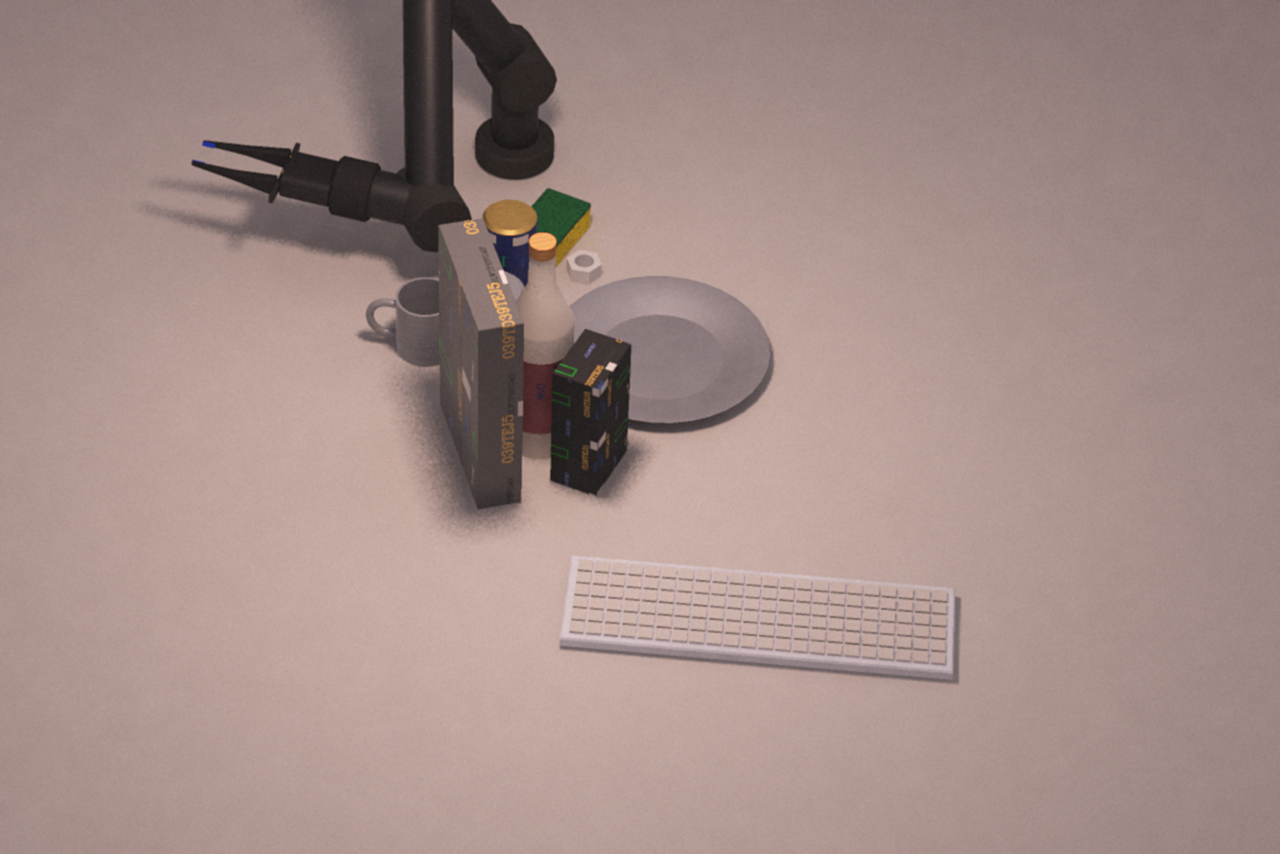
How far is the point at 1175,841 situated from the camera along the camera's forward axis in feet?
11.666

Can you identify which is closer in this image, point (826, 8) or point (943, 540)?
point (943, 540)

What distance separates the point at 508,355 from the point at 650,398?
33.6 centimetres

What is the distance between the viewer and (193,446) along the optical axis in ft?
12.918

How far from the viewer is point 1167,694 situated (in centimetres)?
370.7

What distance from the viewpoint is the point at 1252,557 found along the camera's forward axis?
3865mm

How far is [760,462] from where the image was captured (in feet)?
12.962

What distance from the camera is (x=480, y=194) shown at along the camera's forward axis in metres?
4.288

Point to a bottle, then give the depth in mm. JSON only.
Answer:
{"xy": [542, 343], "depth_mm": 3817}

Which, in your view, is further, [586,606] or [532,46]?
[532,46]

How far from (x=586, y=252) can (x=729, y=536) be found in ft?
1.635

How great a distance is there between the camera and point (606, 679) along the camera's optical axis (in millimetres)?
3695

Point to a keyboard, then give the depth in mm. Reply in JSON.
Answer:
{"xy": [759, 617], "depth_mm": 3751}

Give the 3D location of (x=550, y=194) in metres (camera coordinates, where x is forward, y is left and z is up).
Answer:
(4.232, 0.112, 0.291)

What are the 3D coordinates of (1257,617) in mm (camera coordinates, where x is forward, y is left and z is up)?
(3797, -695, -214)

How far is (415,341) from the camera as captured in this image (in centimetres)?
402.4

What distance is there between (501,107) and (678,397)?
49.1 cm

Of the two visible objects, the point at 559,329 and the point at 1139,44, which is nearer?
the point at 559,329

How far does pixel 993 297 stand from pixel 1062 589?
50.0 centimetres
